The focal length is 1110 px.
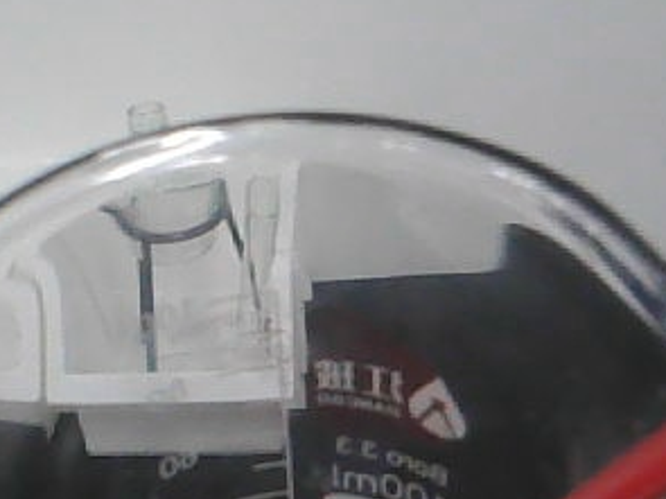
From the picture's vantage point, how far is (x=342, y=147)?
11.6cm

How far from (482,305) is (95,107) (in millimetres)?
709

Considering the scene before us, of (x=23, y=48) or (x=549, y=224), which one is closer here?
(x=549, y=224)

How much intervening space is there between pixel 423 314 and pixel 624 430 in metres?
0.03

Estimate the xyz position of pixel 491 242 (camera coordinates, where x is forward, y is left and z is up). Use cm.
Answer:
(11.6, -1.6, 0.1)

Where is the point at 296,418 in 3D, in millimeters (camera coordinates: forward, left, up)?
(139, 5, -21)

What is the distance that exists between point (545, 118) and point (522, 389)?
0.70 metres

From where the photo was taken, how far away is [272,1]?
29.96 inches

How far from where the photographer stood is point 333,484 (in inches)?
5.30

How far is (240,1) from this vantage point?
76.1cm

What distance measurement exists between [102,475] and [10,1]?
2.282 feet

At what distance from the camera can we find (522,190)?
114 mm

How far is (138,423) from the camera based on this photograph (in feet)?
1.80

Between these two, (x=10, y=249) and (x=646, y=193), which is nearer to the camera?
(x=10, y=249)

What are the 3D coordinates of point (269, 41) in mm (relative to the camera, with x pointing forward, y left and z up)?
(773, 44, 145)

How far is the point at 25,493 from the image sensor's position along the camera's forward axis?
11.2cm

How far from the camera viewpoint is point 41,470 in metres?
0.12

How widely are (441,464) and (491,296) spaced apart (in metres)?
0.02

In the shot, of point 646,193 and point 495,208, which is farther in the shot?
point 646,193

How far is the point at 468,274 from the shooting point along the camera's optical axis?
4.72 inches
